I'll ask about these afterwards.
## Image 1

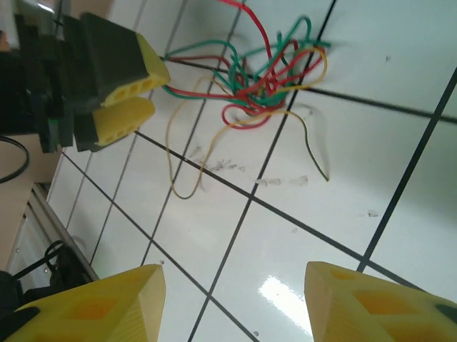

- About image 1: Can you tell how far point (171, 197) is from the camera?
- 12.1 in
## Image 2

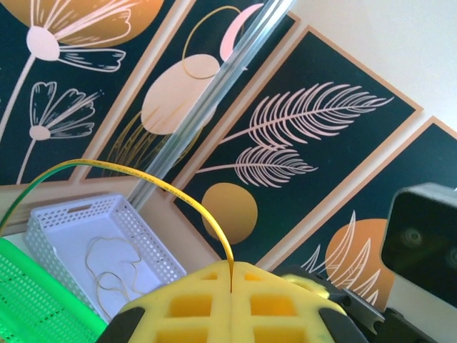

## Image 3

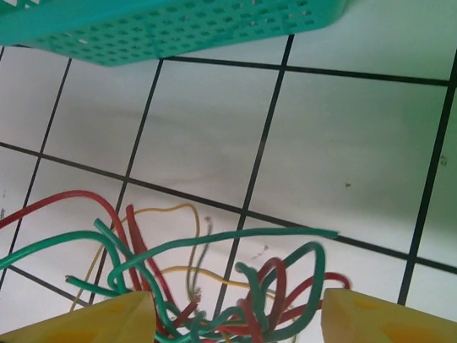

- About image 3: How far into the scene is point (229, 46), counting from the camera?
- 9.6 in
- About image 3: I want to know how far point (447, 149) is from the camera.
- 7.1 in
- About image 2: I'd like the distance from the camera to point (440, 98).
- 22.7 in
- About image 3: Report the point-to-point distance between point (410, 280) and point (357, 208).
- 1.8 in
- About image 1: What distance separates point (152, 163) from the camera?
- 13.3 in
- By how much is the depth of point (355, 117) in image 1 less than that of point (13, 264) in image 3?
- 3.3 in
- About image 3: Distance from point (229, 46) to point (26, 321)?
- 10.7 in
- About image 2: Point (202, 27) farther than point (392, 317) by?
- 18.4 in
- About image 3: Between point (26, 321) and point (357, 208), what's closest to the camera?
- Point (357, 208)
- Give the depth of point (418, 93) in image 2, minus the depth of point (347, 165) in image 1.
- 15.5 in
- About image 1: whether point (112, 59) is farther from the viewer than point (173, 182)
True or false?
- False
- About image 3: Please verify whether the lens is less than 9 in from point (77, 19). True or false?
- True
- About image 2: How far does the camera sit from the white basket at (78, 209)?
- 27.0 in
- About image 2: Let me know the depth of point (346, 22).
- 25.5 in
